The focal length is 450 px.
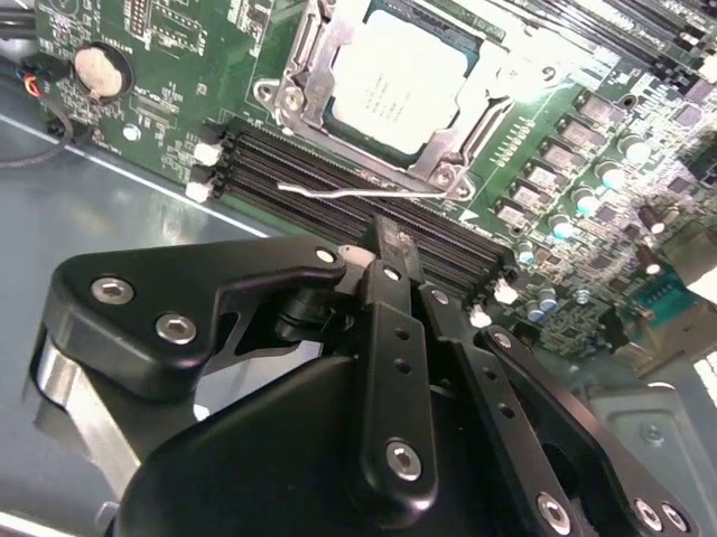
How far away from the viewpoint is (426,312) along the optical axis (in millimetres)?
119

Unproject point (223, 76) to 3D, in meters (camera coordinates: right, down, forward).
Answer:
(-0.055, -0.078, 0.182)

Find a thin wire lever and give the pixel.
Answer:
[320,195]

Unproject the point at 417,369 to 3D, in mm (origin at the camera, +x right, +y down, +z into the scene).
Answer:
(12, 20, 86)

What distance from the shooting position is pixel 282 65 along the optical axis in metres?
0.176

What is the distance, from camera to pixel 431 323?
0.373ft

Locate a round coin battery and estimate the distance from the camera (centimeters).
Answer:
(94, 71), 18.3 centimeters

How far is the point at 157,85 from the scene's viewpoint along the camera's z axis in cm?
18.9

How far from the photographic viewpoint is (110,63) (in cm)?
18.0

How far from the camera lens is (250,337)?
0.106 m

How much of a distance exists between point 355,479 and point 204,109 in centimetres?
17.6

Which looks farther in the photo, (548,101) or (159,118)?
(159,118)

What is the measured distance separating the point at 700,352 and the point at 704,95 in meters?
0.109

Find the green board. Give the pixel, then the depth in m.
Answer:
(134,102), 0.196 m

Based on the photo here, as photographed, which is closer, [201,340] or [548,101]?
[201,340]

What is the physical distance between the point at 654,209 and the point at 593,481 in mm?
143

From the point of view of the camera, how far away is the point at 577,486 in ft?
0.303

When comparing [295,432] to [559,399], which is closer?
[295,432]

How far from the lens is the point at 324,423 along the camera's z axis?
7.4 cm

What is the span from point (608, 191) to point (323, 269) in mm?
142
